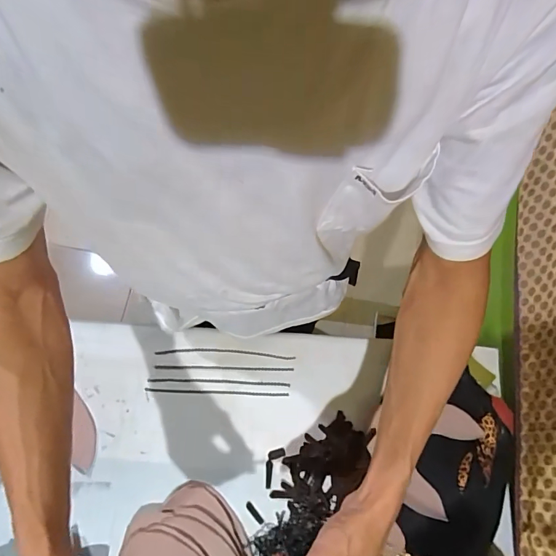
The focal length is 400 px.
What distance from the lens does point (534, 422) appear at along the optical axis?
28.33 inches

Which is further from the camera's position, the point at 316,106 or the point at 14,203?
the point at 14,203

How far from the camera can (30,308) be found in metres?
0.355

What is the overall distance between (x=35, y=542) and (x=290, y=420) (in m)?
0.415

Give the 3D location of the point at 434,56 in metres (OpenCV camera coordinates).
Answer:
(0.084, -0.119, 0.214)

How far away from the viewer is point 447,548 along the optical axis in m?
0.583

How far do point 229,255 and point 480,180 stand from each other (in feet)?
0.709

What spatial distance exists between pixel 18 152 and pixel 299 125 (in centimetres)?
18.0

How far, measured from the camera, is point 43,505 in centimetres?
30.5

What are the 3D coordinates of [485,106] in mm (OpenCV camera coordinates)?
(129, -107, 249)

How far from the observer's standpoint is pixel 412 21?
197 millimetres

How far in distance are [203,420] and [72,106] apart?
55.2 cm

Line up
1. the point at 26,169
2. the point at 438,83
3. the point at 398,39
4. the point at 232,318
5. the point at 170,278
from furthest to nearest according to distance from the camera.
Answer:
1. the point at 232,318
2. the point at 170,278
3. the point at 26,169
4. the point at 438,83
5. the point at 398,39

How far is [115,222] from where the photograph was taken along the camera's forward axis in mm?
328

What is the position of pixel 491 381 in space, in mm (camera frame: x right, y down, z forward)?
(357, 172, 666)

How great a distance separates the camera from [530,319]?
776 mm

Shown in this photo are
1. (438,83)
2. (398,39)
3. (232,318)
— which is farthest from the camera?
(232,318)

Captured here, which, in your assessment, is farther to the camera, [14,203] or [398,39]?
[14,203]

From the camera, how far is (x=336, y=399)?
668 millimetres

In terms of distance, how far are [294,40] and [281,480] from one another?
2.055 feet

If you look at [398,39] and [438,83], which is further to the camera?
[438,83]

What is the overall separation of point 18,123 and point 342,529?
0.411m

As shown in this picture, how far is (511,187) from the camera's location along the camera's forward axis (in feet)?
0.962
